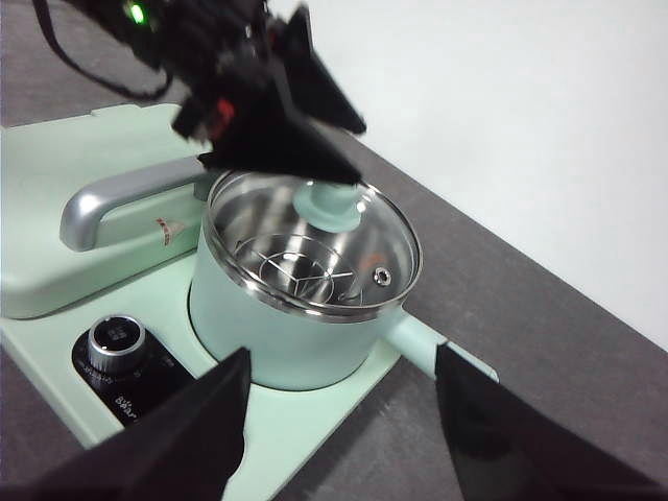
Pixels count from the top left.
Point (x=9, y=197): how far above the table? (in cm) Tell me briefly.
Its height is 9.2 cm.
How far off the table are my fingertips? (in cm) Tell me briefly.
I'd estimate 25.0 cm.
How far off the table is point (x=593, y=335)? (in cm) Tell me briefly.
It's 0.0 cm up.
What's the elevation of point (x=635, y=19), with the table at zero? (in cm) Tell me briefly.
Its height is 31.4 cm.
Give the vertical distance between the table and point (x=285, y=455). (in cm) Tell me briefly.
Its height is 5.6 cm.
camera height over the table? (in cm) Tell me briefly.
The camera is at 34.7 cm.
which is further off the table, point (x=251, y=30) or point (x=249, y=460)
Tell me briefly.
It's point (x=251, y=30).
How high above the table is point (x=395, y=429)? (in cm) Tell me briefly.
It's 0.0 cm up.
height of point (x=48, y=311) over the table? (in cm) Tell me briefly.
Its height is 6.2 cm.
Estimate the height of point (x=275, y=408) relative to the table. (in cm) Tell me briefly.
It's 5.5 cm up.
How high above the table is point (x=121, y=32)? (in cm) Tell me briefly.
It's 24.2 cm up.
